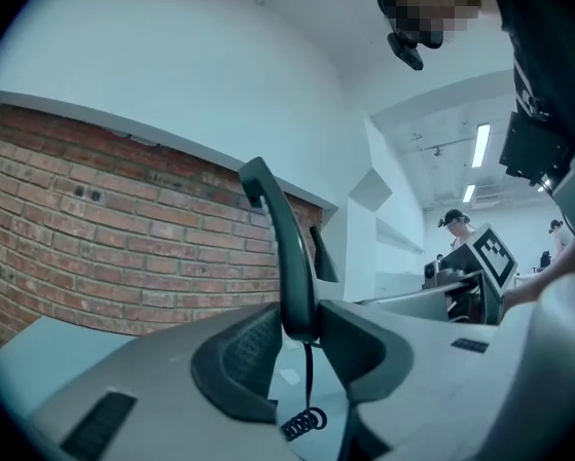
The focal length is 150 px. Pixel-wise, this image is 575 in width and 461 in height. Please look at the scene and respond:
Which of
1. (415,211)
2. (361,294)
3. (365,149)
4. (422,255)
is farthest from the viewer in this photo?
(422,255)

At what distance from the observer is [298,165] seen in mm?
675

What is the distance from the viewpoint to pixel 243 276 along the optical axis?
2.052ft

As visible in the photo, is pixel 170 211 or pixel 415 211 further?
pixel 415 211

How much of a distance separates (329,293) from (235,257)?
54.1 cm

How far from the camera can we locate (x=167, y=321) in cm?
42.9

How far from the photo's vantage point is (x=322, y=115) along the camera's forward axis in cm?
83.7

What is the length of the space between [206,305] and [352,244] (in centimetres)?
75.5

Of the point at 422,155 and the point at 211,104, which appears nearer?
the point at 211,104

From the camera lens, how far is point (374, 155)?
0.770 m

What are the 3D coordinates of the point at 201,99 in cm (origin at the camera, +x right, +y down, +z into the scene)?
(-31.3, -45.5, 40.7)

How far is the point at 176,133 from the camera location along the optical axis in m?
0.370

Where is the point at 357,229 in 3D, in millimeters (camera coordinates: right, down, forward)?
(412, -1, 859)

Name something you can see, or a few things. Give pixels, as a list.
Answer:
- handset (283, 249)

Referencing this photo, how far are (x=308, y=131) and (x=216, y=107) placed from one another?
1.569ft

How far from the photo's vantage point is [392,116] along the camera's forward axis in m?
0.818

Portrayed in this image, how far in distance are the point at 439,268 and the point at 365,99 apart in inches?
55.46

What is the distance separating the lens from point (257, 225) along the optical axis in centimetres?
68.2
